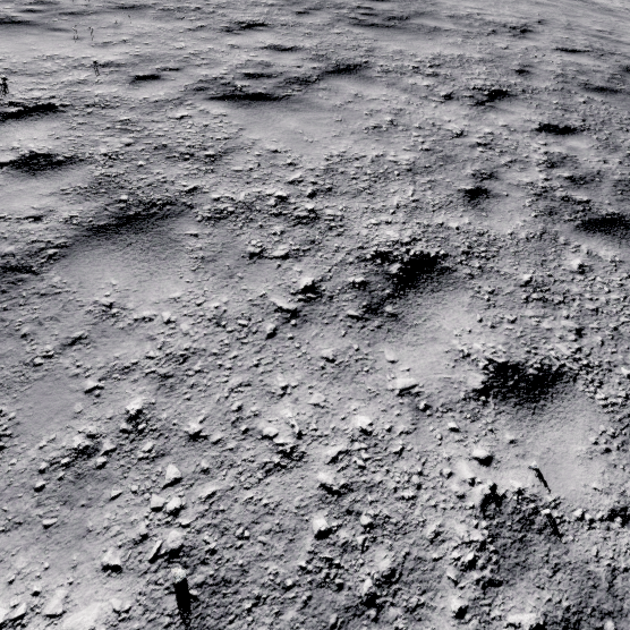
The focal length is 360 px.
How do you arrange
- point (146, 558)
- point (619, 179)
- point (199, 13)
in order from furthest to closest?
1. point (199, 13)
2. point (619, 179)
3. point (146, 558)

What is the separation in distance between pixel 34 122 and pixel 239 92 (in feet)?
7.21

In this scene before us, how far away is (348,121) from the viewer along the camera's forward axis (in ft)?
13.6

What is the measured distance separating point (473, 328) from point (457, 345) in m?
0.21

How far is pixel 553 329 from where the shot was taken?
2.61 metres

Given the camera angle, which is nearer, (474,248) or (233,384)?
(233,384)

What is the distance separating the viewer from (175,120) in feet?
12.3

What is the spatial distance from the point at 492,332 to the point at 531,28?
889 cm

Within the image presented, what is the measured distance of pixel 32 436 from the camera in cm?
181

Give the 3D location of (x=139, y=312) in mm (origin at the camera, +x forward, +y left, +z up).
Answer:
(2289, 1114, 22)

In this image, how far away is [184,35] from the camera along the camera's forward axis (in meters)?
5.39

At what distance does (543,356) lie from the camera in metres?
2.46

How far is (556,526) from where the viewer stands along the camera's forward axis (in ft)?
6.05

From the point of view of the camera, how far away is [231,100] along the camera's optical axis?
4172 mm

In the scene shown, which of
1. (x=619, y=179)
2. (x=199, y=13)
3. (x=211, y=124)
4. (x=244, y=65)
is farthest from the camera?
(x=199, y=13)

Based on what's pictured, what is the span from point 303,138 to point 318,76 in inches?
72.1

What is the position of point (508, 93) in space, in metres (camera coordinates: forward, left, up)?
(5.21, -2.82, 3.24)

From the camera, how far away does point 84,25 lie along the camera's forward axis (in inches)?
209

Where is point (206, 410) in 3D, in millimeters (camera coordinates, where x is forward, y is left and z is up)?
(1977, 588, -515)

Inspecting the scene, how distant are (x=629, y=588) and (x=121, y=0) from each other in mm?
9537

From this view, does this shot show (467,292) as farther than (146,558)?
Yes

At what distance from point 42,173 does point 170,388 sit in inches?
93.6

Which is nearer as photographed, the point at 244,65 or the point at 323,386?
the point at 323,386
